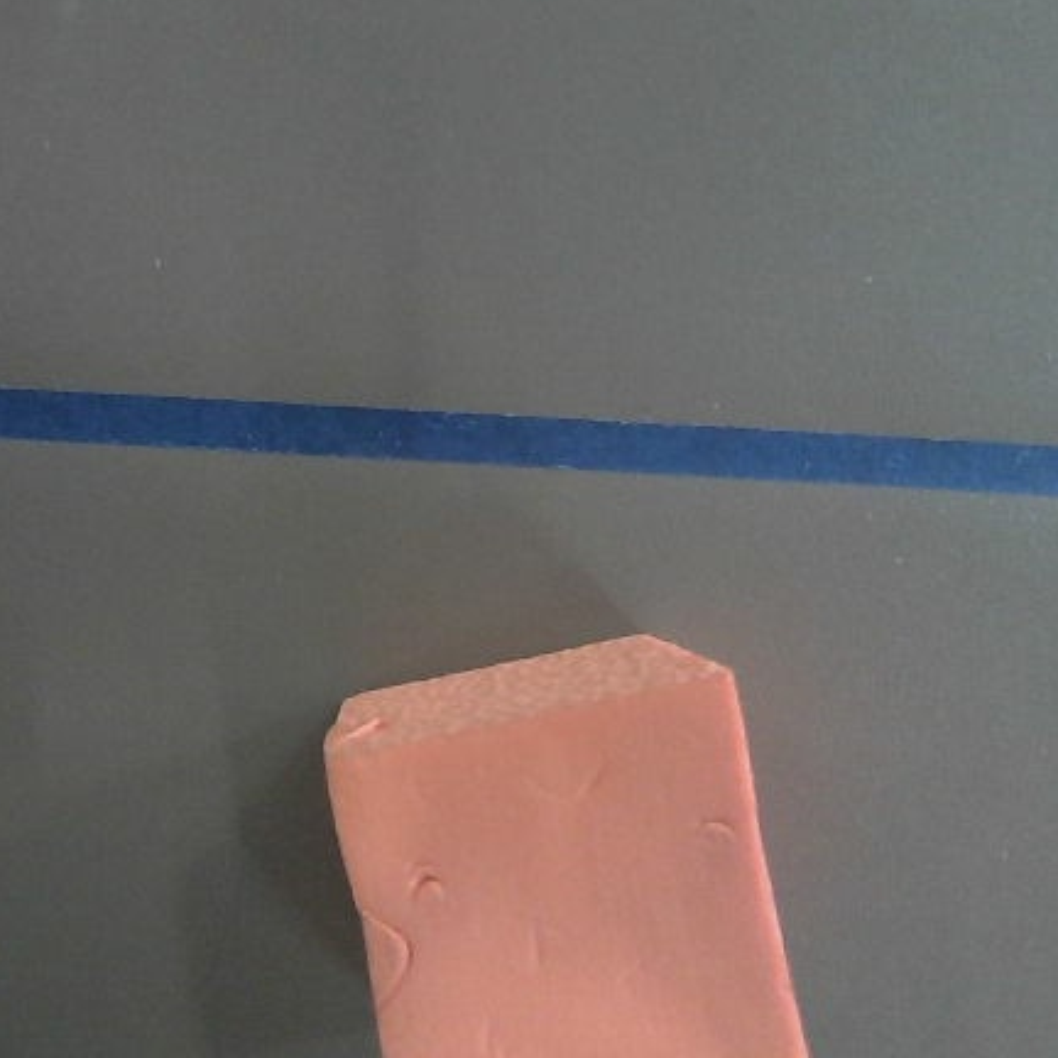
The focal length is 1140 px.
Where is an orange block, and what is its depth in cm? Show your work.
Position in the image: (547, 814)
Opposite edges: (364, 915), (758, 838)
Size in the image = sqrt((758 - 364)**2 + (915 - 838)**2) = 401 px
True size ~ 5.5 cm
Depth = focal length * true size / size in the image = 1140 * 5.5 / 401 = 15.6 cm
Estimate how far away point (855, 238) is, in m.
0.225
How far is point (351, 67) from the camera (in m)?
0.225
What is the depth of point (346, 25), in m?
0.226
